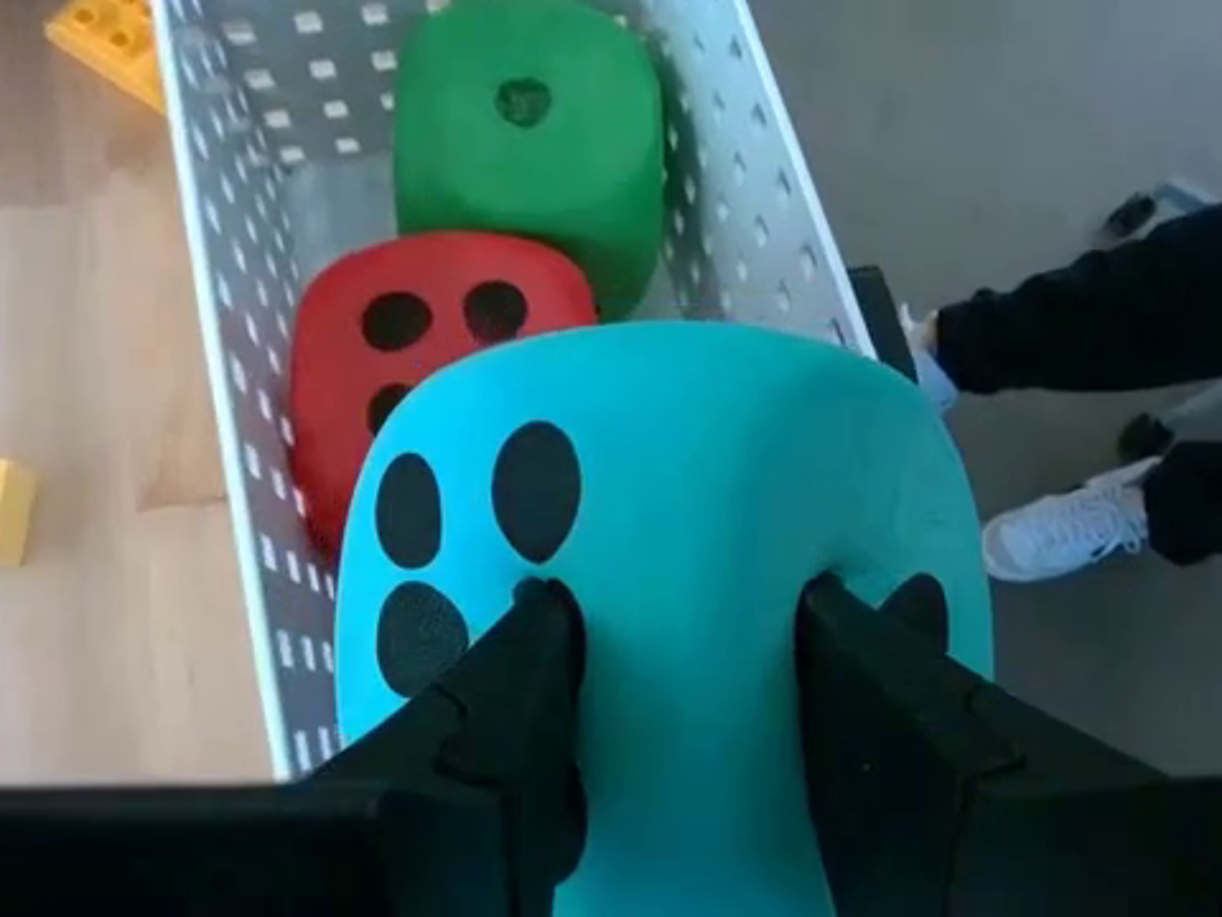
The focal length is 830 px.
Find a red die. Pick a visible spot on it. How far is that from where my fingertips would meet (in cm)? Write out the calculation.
Where the fingertips would meet: pixel (681, 610), depth ≈ 11.0 cm
Red die: pixel (408, 334), depth ≈ 21.1 cm
Ahead = object depth − fingertip depth = 21.1 − 11.0 = 10.1 cm
Right of the fingertips ≈ -6.0 cm
Down from the fingertips ≈ -5.3 cm
Total distance = √(ahead² + right² + down²) = √(10.1² + (-6.0)² + (-5.3)²) = 12.9 cm
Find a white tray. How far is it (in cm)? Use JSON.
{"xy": [245, 334], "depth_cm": 19.1}
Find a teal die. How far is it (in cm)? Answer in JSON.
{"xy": [663, 546], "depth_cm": 9.1}
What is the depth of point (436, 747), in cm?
6.3
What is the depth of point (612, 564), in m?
0.09
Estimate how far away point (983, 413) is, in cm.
120.8
